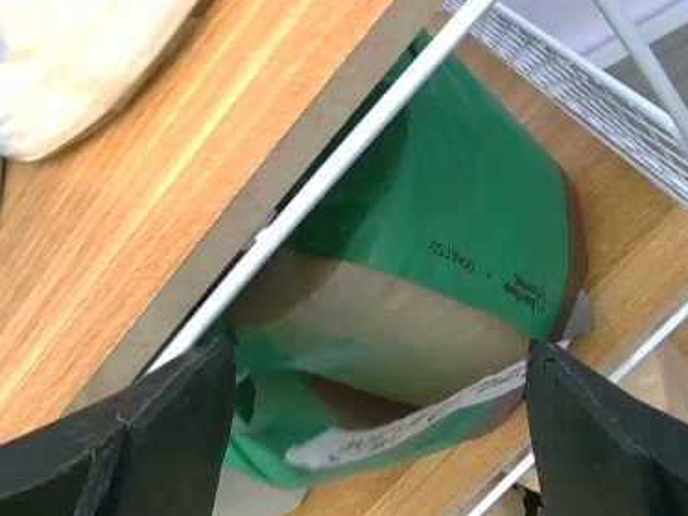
The point at (297, 369) is at a depth of 19.9 centimetres.
As for the point at (397, 417) and the point at (371, 260), the farther away is the point at (397, 417).
The camera depth at the point at (524, 211) is 20.7 centimetres.
Between the point at (187, 430) and the point at (556, 277), the one that lies farther from the camera is the point at (556, 277).
The point at (130, 91) sits 15.0 centimetres from the camera.
